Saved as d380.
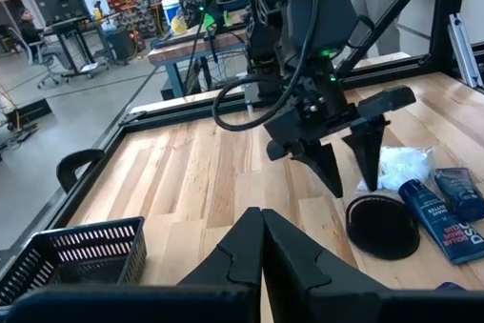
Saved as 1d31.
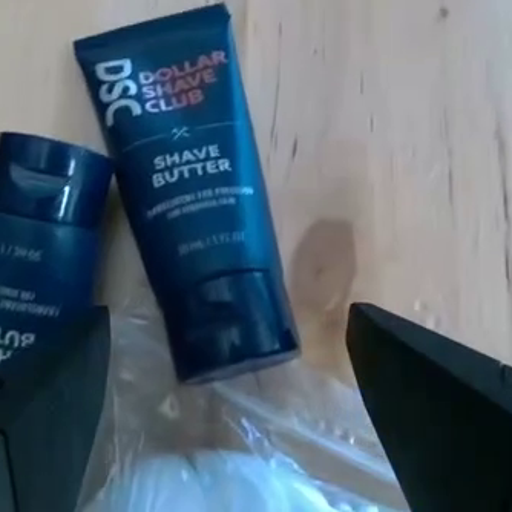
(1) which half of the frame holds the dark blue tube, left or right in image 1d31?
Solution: left
